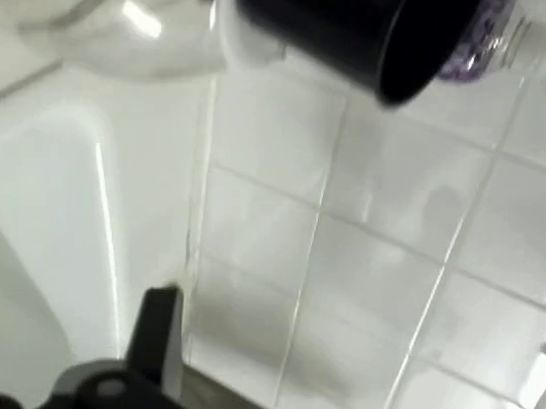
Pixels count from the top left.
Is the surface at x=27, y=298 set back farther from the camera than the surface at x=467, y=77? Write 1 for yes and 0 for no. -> 1
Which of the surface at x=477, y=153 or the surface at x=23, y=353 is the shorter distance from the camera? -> The surface at x=477, y=153
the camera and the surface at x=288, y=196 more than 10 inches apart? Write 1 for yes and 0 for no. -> 1
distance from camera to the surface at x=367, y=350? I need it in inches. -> 26.5 inches
